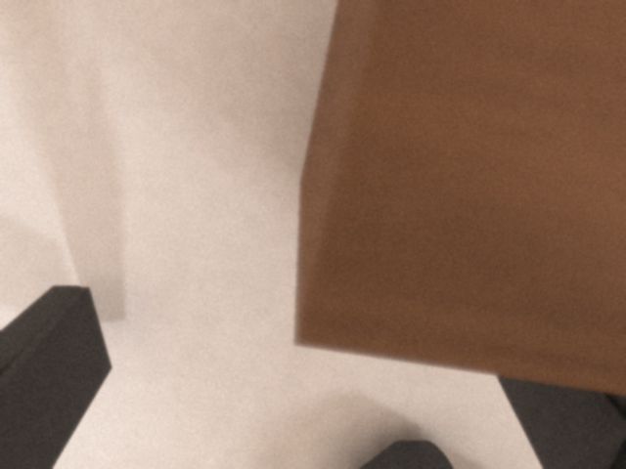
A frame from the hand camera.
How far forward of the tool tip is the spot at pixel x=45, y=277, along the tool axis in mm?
7mm.
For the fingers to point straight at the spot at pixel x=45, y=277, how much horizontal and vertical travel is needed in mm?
Left 56mm, then up 9mm.
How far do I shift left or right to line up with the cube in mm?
Right 15mm.
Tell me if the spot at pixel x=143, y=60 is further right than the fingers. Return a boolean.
False
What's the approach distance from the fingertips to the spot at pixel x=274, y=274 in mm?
8mm.
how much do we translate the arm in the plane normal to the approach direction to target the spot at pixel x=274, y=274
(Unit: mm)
Left 6mm, then up 9mm.
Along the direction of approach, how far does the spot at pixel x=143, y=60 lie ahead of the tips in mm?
7mm.
